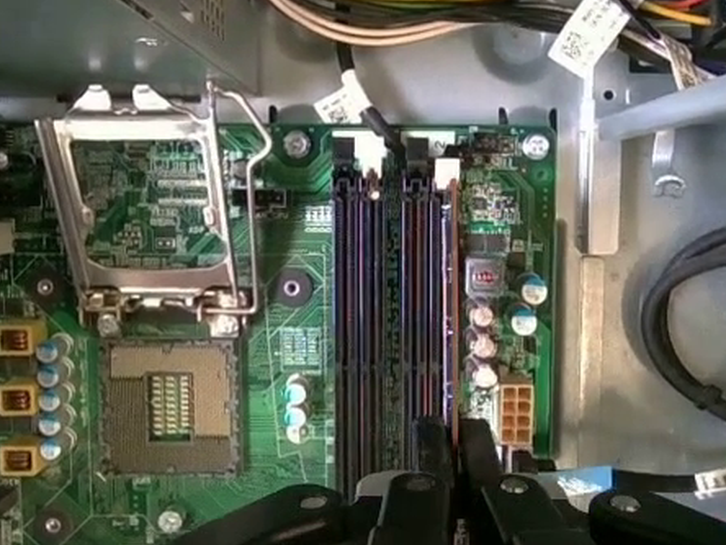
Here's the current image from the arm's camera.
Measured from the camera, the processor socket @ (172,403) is 19.8 centimetres away.
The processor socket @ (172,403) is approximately 4.1 centimetres in width.
